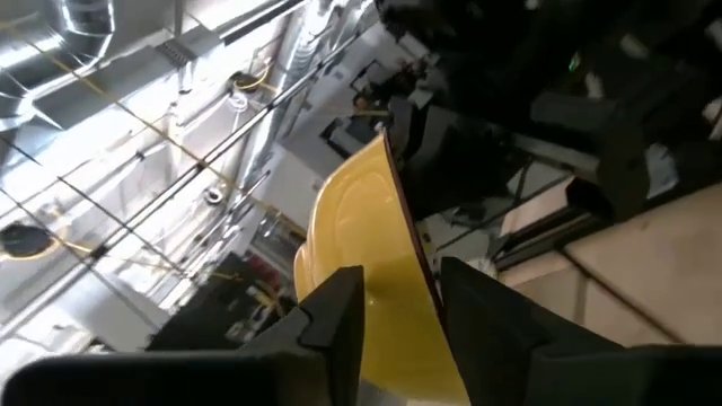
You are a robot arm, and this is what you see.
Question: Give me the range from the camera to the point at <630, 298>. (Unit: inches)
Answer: 17

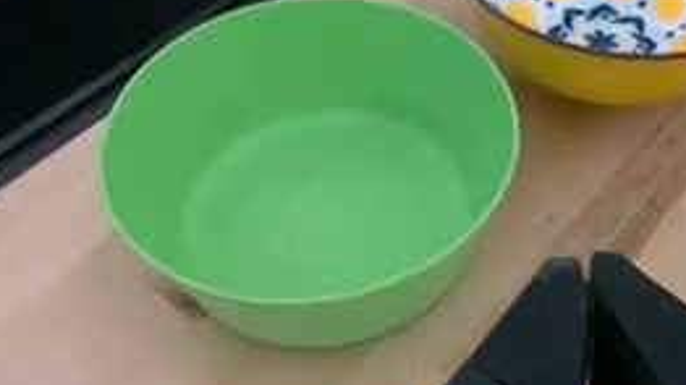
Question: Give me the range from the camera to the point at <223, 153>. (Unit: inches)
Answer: 12

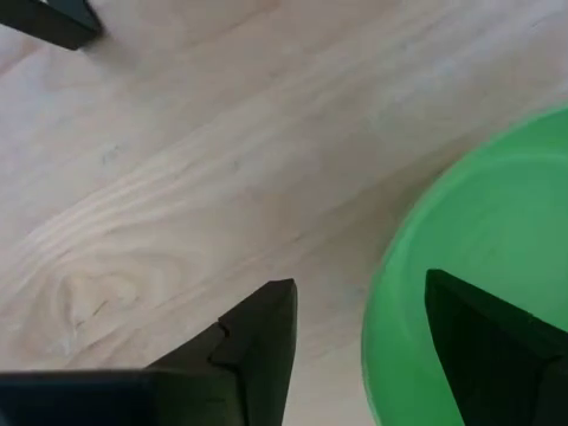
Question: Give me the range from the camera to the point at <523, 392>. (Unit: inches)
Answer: 2

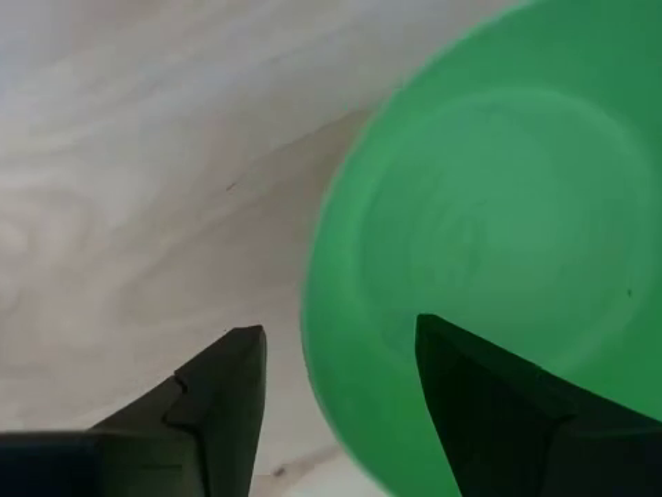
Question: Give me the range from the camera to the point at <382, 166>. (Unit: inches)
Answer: 5

